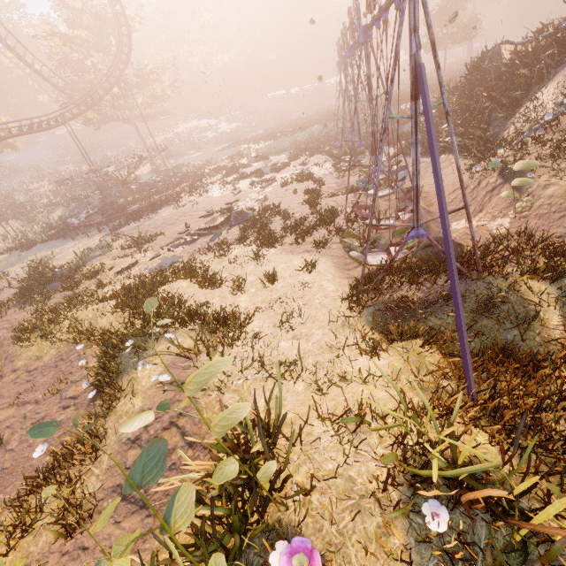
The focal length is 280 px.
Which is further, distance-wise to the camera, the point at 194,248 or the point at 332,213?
the point at 194,248

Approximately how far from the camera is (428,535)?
2.99 metres

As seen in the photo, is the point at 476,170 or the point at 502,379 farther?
the point at 476,170

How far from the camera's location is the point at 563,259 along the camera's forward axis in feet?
23.3

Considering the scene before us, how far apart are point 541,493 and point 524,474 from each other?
28 cm

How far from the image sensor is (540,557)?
8.82 ft

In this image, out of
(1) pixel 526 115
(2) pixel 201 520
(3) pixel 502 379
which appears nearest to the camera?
(2) pixel 201 520

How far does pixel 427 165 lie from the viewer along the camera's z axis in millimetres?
15750

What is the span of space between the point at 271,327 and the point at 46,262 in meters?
17.2

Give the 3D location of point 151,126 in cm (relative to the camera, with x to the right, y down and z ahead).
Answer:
(-3411, -4054, 7350)

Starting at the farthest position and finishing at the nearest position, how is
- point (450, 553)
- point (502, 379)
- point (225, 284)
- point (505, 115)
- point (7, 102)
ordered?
point (7, 102) > point (505, 115) > point (225, 284) > point (502, 379) > point (450, 553)

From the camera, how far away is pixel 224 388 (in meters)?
5.81

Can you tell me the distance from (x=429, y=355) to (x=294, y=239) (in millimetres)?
7246

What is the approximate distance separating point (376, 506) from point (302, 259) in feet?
26.4

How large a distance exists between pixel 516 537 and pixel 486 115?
17.9 meters

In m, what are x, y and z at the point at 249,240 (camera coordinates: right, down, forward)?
(-1.58, -2.04, 13.45)

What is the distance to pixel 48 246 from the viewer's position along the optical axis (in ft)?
78.1

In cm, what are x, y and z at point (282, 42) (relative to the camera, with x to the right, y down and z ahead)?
(-10, -5519, 6481)

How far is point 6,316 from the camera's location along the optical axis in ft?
43.0

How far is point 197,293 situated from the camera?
10398mm

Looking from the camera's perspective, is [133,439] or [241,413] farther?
[133,439]

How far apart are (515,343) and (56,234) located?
3285 centimetres

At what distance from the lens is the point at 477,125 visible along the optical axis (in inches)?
551
